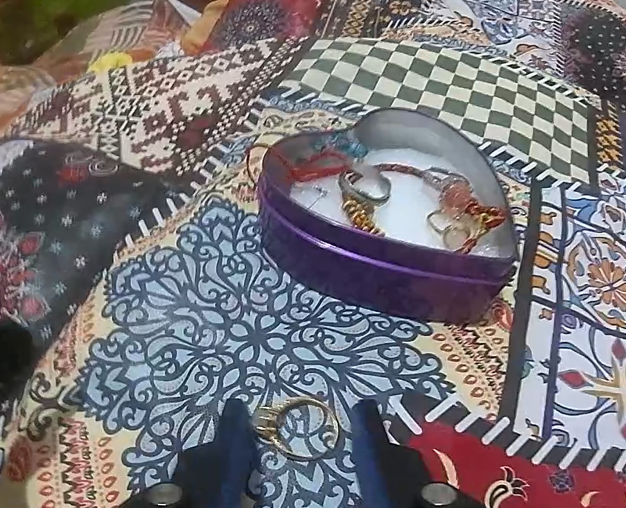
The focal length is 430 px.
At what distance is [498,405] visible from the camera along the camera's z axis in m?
0.13

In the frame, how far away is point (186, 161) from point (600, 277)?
233 mm

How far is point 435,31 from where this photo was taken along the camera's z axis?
45.6 cm

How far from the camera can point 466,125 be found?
0.24m

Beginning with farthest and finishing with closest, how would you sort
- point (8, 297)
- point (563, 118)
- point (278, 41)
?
1. point (278, 41)
2. point (563, 118)
3. point (8, 297)

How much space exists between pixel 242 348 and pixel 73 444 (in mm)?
69

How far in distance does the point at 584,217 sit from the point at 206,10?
0.68 m

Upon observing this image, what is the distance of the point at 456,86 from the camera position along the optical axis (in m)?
0.26

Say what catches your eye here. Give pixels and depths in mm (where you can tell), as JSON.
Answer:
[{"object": "gold ring", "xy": [305, 427]}, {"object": "patterned bedspread", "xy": [239, 322], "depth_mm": 149}, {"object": "purple heart-shaped tin", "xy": [381, 260], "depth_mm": 141}]

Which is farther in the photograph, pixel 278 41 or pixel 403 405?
pixel 278 41

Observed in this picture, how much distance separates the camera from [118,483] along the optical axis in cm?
10.7

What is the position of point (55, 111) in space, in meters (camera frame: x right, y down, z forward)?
(-0.210, -0.126, 0.296)

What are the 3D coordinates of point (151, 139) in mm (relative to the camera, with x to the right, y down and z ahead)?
(-105, -78, 264)

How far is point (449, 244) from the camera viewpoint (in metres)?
0.15

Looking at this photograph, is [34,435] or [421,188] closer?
[34,435]

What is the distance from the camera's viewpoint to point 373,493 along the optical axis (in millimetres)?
77

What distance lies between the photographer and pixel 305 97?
0.855 ft

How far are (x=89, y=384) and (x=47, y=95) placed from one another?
0.31 m
